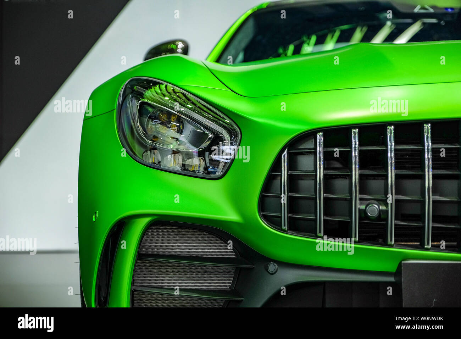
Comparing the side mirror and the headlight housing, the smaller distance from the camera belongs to the headlight housing.
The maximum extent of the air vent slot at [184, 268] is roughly 27.1 cm.
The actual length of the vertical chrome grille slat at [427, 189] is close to 26.2 cm.
